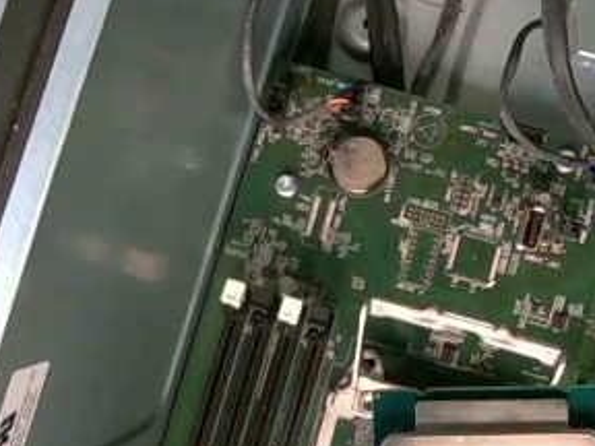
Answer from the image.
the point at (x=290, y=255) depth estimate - 301 mm
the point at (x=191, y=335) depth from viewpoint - 306 mm
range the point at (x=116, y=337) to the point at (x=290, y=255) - 77 mm
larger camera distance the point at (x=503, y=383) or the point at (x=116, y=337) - The point at (x=503, y=383)
